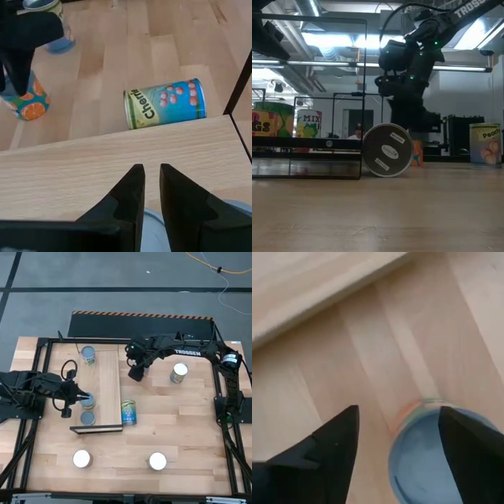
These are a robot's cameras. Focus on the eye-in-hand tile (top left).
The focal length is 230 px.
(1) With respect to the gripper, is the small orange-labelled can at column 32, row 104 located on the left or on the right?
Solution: Confirmed: left.
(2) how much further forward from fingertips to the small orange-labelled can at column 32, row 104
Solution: 265 mm or so.
